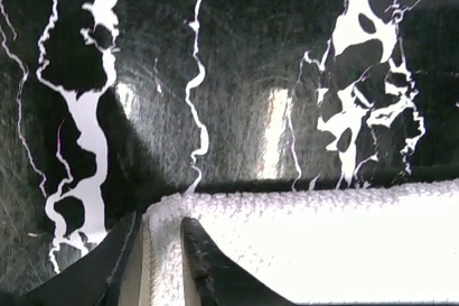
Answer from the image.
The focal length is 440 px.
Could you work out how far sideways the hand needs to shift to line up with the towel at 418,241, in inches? Right 4.1 in.
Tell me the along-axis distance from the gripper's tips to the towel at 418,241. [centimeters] About 1.1 cm.
